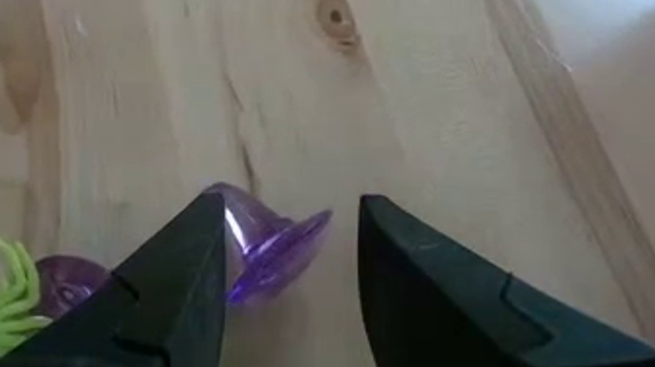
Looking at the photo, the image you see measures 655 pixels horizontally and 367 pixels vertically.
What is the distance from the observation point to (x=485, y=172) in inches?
5.27

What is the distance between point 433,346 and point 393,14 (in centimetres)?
8.4

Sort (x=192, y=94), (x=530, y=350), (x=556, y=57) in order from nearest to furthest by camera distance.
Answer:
(x=530, y=350), (x=192, y=94), (x=556, y=57)

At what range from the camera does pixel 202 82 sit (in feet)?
0.41

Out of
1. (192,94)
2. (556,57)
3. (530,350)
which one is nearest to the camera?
(530,350)

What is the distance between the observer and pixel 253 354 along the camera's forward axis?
11.2 cm

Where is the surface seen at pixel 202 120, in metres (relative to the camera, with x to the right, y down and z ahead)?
(-0.025, -0.013, 0.123)

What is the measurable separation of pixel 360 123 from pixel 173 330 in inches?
3.03

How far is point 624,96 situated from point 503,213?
43 millimetres

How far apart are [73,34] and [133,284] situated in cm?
7.3

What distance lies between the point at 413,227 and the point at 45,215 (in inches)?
2.56

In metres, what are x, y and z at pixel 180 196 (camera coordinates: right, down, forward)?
(-0.028, 0.002, 0.118)

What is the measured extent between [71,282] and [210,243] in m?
0.04

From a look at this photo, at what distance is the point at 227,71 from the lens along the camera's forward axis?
128 mm

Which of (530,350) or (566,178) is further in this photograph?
(566,178)

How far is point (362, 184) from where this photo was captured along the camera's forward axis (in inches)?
4.99

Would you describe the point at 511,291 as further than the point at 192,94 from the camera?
No

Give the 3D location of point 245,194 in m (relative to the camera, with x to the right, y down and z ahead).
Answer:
(-0.016, 0.002, 0.120)

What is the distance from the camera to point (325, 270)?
0.393ft

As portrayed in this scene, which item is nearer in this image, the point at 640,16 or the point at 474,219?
the point at 474,219

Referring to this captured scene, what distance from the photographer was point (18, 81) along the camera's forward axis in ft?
0.38

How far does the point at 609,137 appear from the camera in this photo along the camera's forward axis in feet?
0.47

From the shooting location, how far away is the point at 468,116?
0.450 feet
